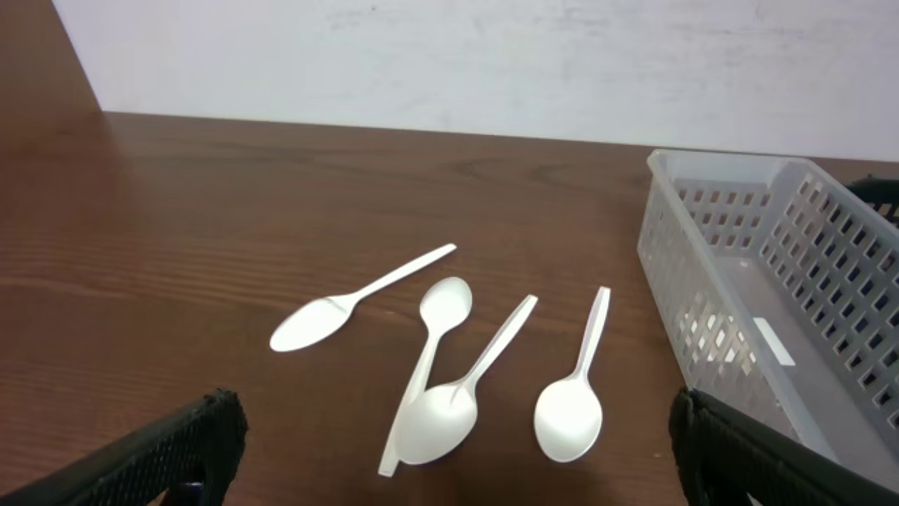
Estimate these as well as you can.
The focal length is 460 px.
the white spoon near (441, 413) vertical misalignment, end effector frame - Down 12.6 cm
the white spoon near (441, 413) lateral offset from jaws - Left 0.6 cm
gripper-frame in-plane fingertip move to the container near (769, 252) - Right 25.8 cm, down 9.0 cm
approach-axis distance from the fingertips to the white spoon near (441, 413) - 12.4 cm
